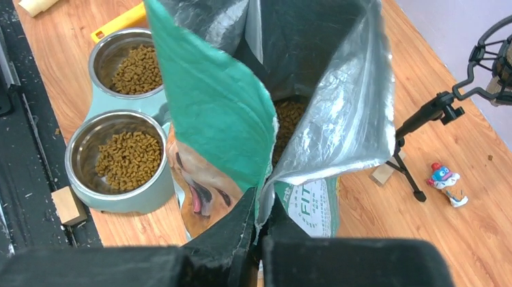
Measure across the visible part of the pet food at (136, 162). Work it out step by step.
Physical size ≈ 9.0 cm
Edge pixels: (99, 155), (158, 166)
Size in the image = √((158 − 99)² + (166 − 155)²) = 60 px
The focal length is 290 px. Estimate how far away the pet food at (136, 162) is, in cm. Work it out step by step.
Distance = focal length × physical size ÷ size in the image = 290 × 9.0 ÷ 60 = 43.5 cm
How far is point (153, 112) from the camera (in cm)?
43.2
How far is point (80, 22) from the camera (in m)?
0.52
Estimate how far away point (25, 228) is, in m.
0.40
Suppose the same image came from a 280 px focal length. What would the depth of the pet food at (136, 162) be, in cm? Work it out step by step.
Distance = focal length × physical size ÷ size in the image = 280 × 9.0 ÷ 60 = 42.0 cm
